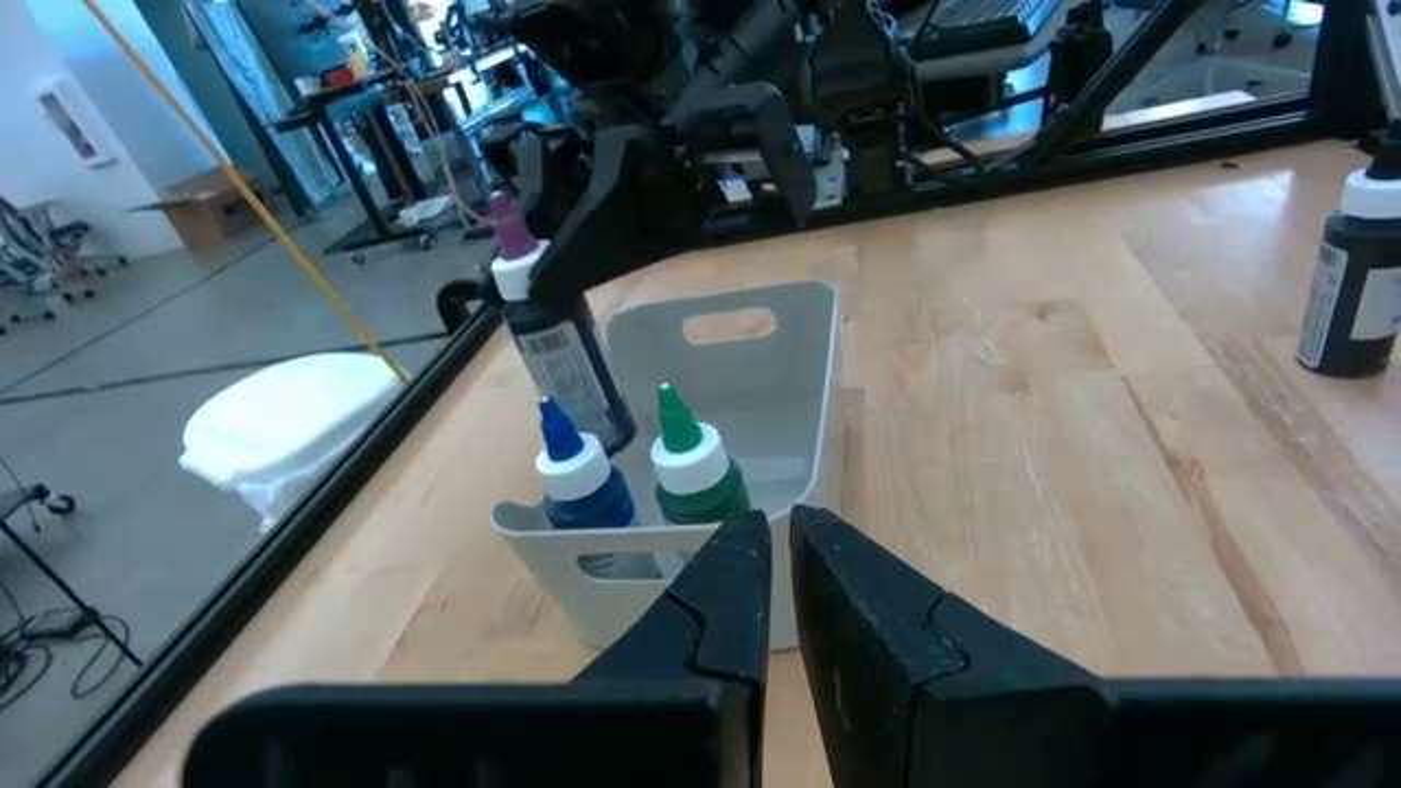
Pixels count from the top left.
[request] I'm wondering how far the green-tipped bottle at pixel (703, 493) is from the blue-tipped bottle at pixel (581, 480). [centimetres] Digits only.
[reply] 5
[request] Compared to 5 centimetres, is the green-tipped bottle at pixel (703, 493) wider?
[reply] no
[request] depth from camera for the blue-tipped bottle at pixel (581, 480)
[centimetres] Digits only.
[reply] 28
